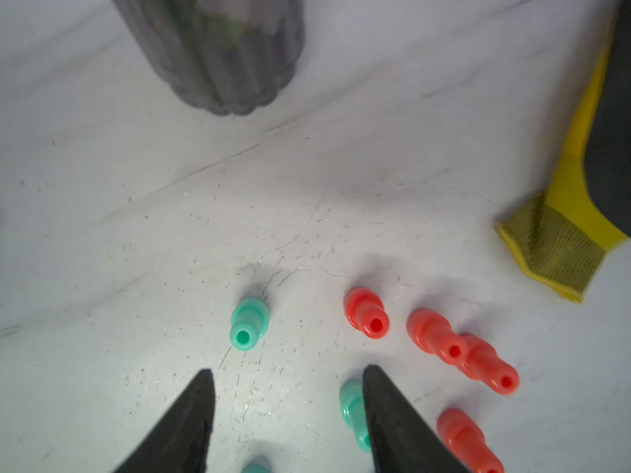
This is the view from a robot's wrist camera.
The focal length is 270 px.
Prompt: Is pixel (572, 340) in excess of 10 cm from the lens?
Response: yes

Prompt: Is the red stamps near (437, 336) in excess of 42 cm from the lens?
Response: no

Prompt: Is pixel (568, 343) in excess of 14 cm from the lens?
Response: yes

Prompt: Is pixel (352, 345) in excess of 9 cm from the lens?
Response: yes

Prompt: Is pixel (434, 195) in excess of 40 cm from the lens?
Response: no

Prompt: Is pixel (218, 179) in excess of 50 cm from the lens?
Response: no

